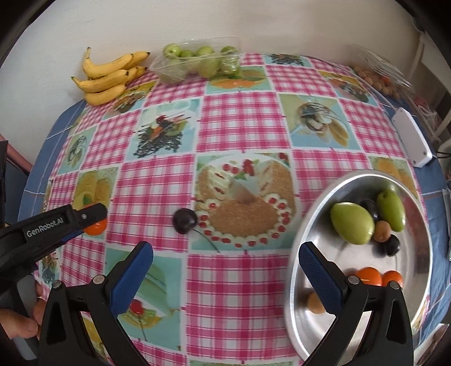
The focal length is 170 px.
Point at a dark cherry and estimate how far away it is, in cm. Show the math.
Pixel: (183, 219)
Edge pixels: (174, 228), (194, 211)
Apparent size = √((194 - 174)² + (228 - 211)²) = 26 px
True size ≈ 2.7 cm
Depth = focal length · true size / apparent size = 170 · 2.7 / 26 = 17.7 cm
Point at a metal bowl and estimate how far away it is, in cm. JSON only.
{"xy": [306, 327], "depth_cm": 11.6}
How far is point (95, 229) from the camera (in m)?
0.144
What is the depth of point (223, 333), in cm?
13.1
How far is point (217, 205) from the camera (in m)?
0.187
